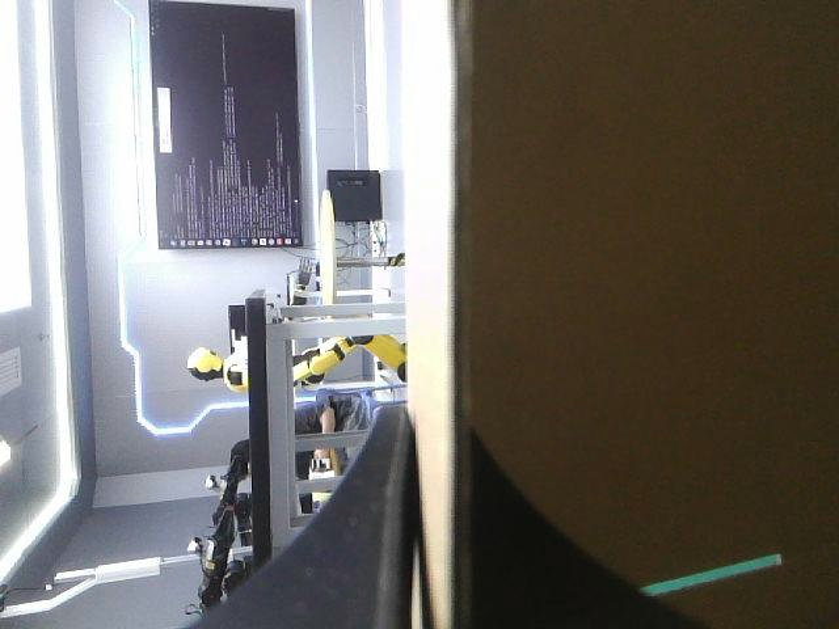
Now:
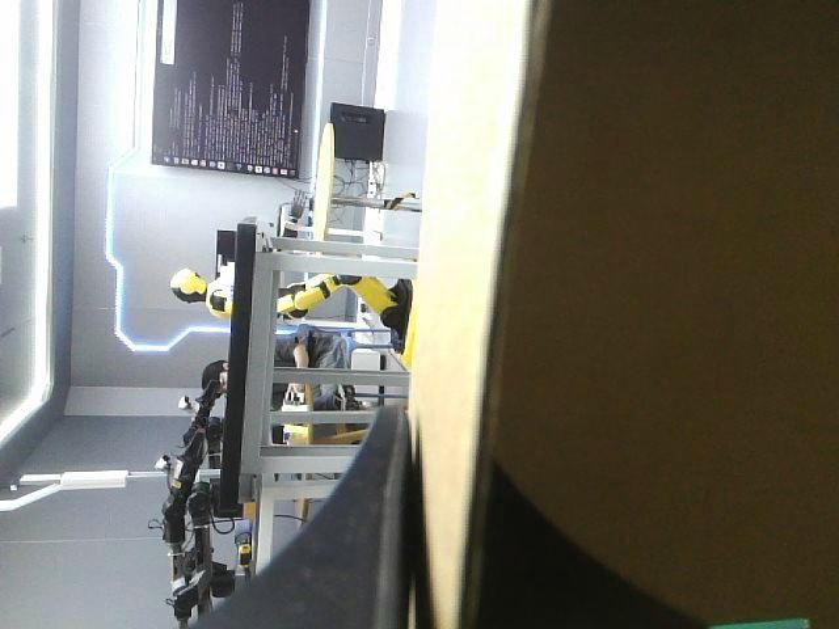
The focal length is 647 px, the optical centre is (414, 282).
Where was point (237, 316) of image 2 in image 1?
[254, 388]
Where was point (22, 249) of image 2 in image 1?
[40, 347]
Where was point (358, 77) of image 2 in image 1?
[350, 143]
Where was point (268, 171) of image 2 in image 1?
[272, 242]
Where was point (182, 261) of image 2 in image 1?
[197, 340]
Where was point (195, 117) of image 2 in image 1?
[198, 199]
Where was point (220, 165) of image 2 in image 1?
[226, 243]
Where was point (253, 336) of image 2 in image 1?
[271, 406]
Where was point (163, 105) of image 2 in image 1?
[165, 192]
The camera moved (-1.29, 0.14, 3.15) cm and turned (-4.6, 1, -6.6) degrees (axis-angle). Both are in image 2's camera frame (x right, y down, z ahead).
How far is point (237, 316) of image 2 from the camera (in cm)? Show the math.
In image 1: (254, 388)
Lens distortion: small
With the camera's turn undone = (254, 388) rotated by (4.6, -1, 6.6) degrees = (235, 316)
Parallax in x = 235 - 237 = -2 px, too small to triangulate
Depth by eye ~ 135.8 cm
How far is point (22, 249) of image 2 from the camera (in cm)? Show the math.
In image 1: (40, 347)
Lens distortion: small
With the camera's turn undone = (40, 347) rotated by (4.6, -1, 6.6) degrees = (24, 251)
Parallax in x = 24 - 22 = 2 px, too small to triangulate
Depth by eye ~ 406.9 cm
